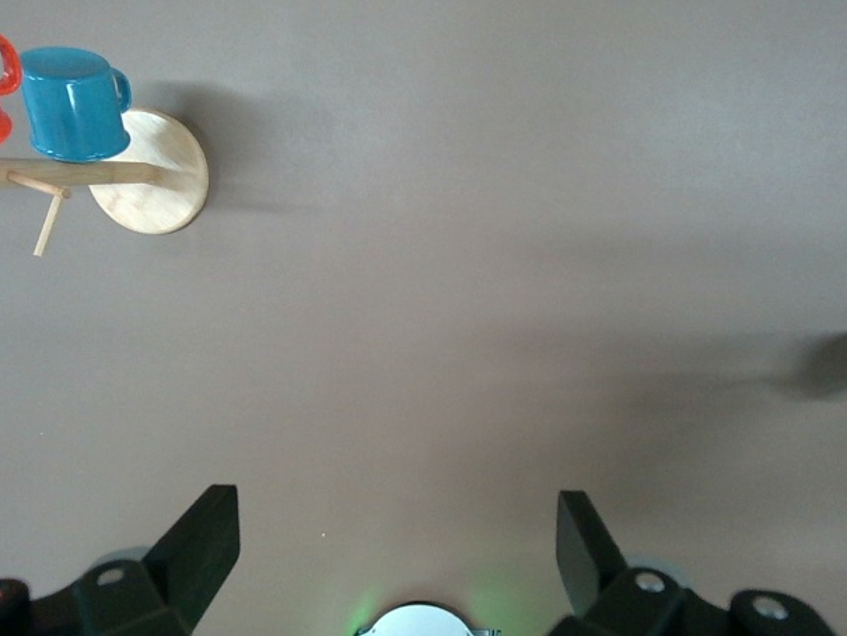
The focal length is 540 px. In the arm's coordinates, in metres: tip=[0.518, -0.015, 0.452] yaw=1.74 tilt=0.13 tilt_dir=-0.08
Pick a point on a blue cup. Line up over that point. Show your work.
Blue cup: at (79, 95)
Spot straight below the gripper: (435, 285)
Error right in the picture ≈ -0.277 m
Error up in the picture ≈ 0.183 m
Picture right, in the arm's axes = (cos(yaw), sin(yaw)) = (cos(1.74), sin(1.74)) = (-0.168, 0.986)
Picture up, in the arm's axes = (-sin(yaw), cos(yaw)) = (-0.986, -0.168)
Move = error right × picture right + error up × picture up = -0.277 × (-0.168, 0.986) + 0.183 × (-0.986, -0.168) = (-0.134, -0.304) m
Target = tip + move = (0.518, -0.015) + (-0.134, -0.304) = (0.384, -0.319) m
Distance to move = √((-0.134)² + (-0.304)²) = 0.332 m
Lined up before moving (within 0.02 m)? 0.332 ≥ 0.02, so no
